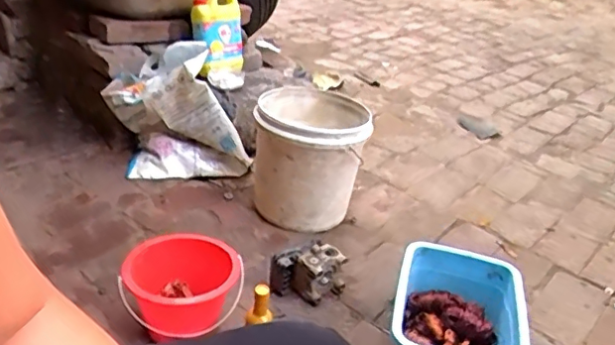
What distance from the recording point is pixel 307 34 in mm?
2804

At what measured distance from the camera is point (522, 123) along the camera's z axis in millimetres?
2101

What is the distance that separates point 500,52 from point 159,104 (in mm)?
1928

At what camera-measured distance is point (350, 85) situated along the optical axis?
2268 millimetres

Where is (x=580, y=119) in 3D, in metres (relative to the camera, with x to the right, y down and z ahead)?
(0.999, -0.194, 2.024)

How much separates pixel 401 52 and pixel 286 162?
5.327 feet

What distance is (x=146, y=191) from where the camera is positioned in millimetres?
1332

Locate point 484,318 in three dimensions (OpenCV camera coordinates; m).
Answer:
(0.304, 0.252, 0.952)

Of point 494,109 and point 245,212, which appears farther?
point 494,109

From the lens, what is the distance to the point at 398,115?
2.049 m

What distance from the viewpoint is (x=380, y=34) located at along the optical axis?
2.791m

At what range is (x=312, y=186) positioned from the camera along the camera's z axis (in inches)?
48.32

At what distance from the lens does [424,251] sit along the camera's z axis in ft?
3.432

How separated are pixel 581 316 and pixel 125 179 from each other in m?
1.070

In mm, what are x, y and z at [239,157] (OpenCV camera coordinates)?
(-174, -39, 1421)

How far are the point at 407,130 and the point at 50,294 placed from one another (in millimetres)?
1719

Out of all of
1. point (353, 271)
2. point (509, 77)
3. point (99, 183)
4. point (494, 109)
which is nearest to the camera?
point (353, 271)

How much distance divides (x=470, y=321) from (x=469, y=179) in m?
0.705

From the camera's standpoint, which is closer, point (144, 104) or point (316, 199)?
point (316, 199)

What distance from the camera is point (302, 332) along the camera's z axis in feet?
1.203

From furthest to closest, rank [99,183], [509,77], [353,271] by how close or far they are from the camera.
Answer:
[509,77], [99,183], [353,271]

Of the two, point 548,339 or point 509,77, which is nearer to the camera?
point 548,339

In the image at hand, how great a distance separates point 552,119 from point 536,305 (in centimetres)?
112.2
